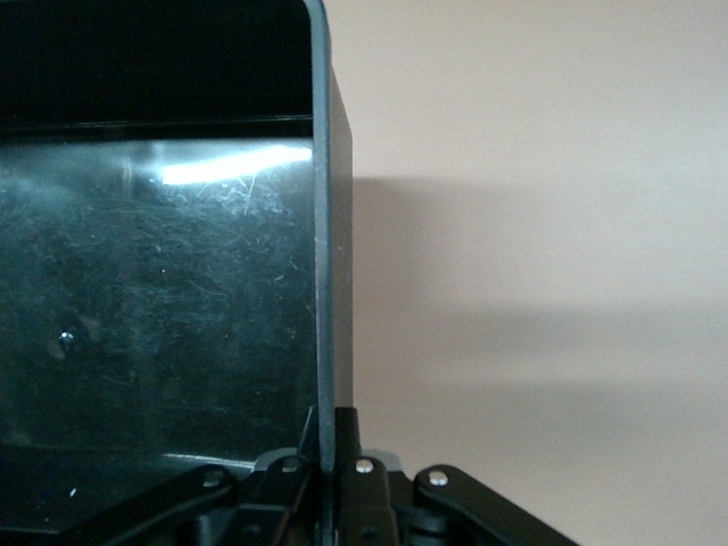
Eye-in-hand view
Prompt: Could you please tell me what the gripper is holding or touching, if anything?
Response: The rim of a dark container

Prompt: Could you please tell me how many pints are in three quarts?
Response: There are six pints in three quarts.

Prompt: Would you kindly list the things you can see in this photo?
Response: A dark container, black gripper fingers, a pale surface

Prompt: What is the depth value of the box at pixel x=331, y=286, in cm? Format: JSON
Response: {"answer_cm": 10.7}

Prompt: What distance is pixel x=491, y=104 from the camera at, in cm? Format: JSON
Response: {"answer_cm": 29.9}

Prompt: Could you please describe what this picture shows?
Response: A black gripper is at the edge of a dark, scratched, shiny container, with a plain pale surface to the right.

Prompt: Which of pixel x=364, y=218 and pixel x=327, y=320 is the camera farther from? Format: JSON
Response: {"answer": "pixel x=364, y=218"}

